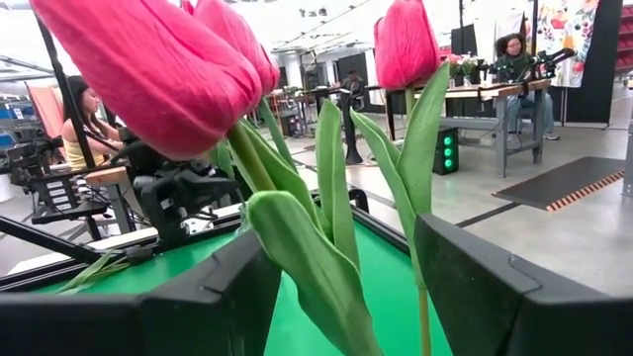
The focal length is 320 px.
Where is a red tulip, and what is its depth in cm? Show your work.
Location: (407, 49)
Opposite edges: (375, 47), (435, 40)
Size in the image = sqrt((435 - 375)^2 + (47 - 40)^2) = 60 px
Actual size ≈ 2.9 cm
Depth = focal length * actual size / size in the image = 320 * 2.9 / 60 = 15.5 cm
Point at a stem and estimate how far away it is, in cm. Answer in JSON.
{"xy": [242, 147], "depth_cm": 8.1}
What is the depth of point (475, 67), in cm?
317.2
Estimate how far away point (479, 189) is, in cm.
283.6
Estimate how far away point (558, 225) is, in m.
2.067
